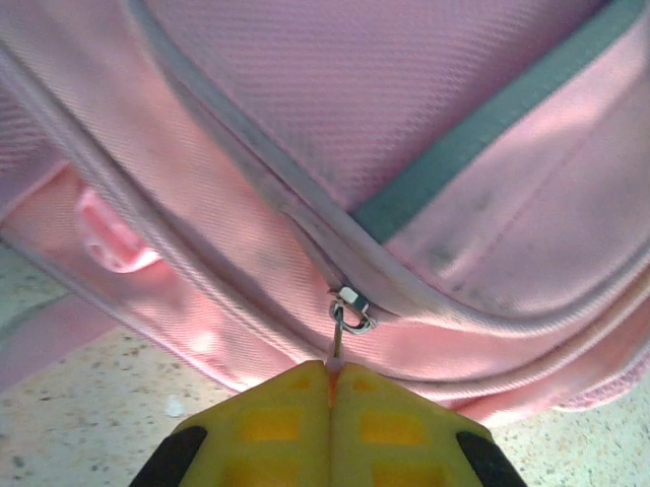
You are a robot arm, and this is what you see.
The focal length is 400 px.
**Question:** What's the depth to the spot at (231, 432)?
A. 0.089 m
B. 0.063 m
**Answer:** B.

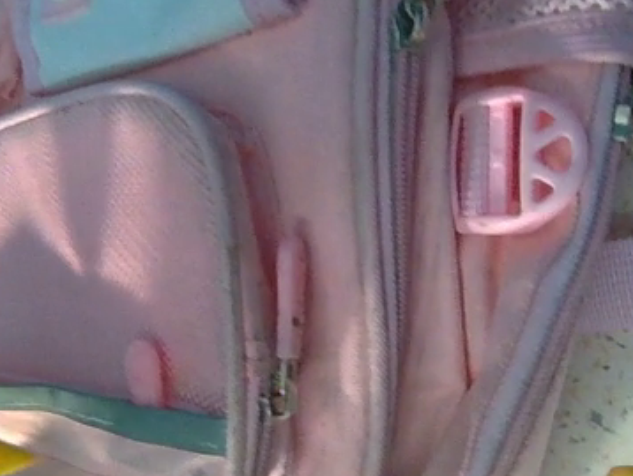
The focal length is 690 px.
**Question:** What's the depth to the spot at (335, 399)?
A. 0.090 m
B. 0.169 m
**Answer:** B.

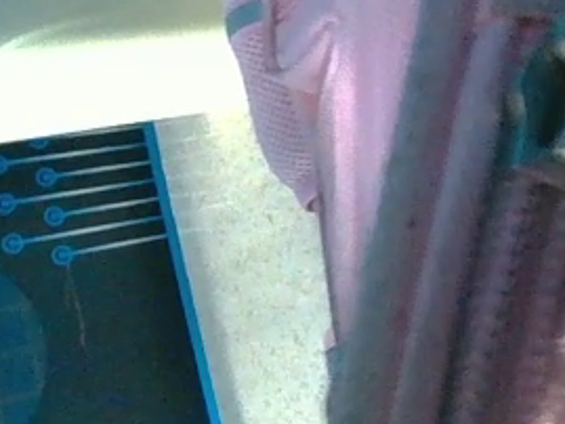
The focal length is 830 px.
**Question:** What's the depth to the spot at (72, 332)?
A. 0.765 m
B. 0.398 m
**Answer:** A.

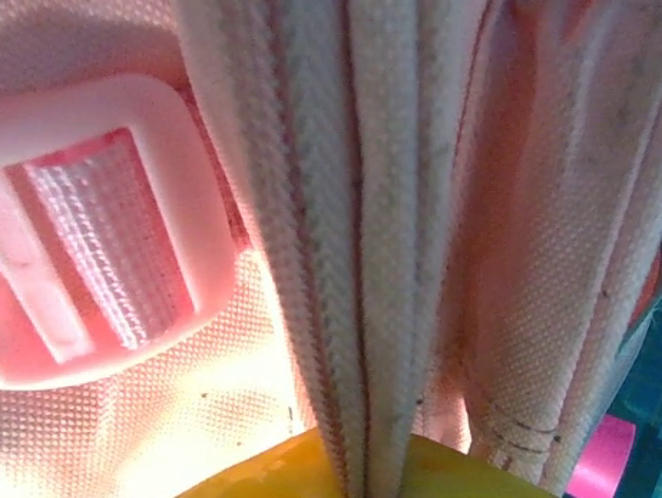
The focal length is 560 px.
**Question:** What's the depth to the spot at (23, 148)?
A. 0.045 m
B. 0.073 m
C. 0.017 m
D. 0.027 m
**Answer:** B.

